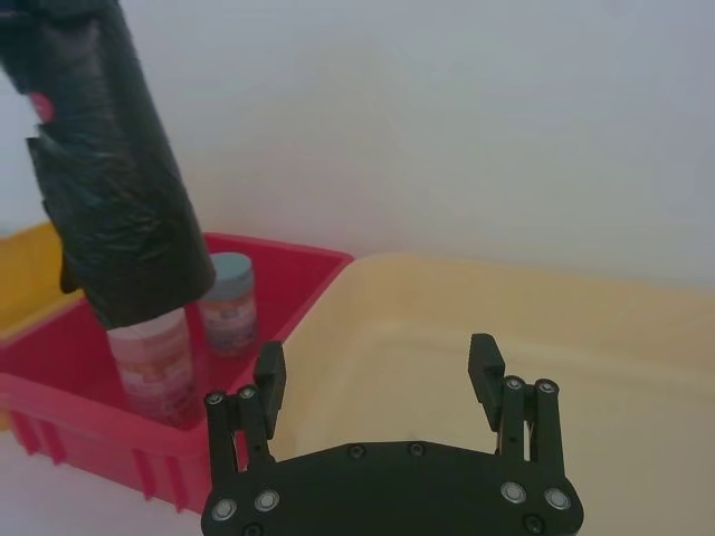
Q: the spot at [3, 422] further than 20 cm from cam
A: yes
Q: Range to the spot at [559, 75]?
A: ~32.2 cm
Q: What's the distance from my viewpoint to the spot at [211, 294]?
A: ~34.8 cm
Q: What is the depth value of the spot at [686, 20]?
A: ~28.2 cm
